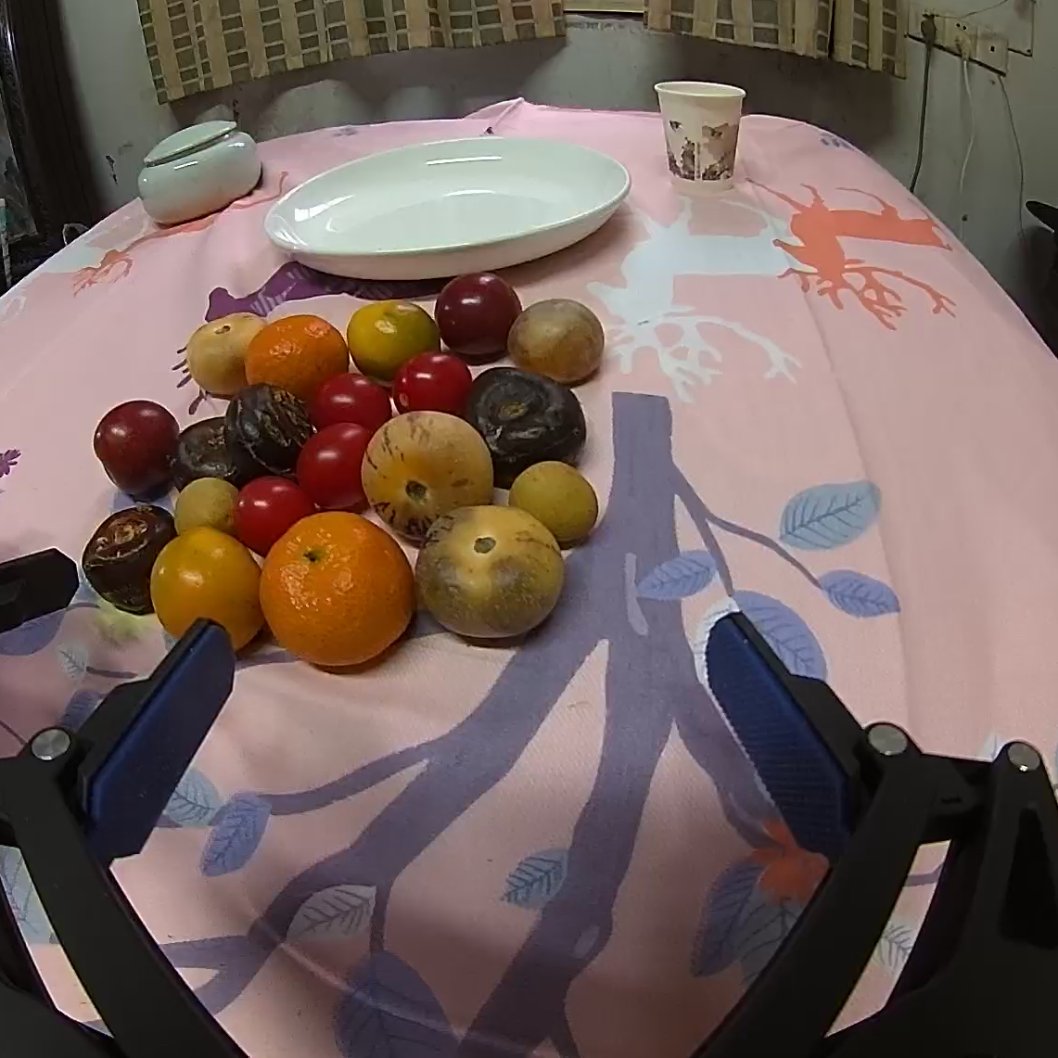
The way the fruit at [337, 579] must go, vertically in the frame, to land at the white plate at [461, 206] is up.
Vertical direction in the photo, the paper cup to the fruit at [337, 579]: down.
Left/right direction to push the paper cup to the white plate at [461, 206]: left.
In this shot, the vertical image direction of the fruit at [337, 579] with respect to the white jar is down.
